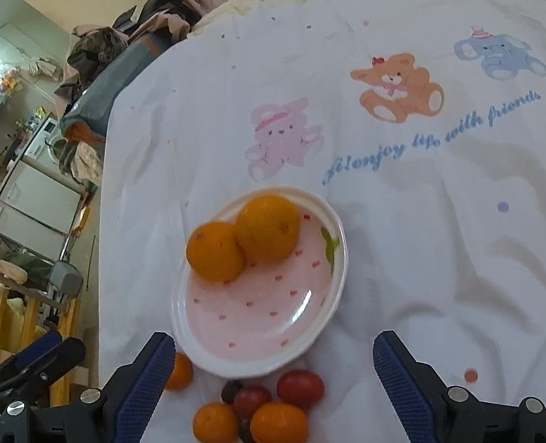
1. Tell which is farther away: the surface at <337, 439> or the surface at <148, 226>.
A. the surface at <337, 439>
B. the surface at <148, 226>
B
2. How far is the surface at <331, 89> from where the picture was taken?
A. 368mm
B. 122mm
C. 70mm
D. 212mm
A
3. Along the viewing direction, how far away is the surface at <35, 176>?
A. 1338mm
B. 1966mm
B
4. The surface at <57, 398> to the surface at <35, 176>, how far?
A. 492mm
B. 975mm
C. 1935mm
C
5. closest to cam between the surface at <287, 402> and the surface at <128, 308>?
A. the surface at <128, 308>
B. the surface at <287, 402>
B
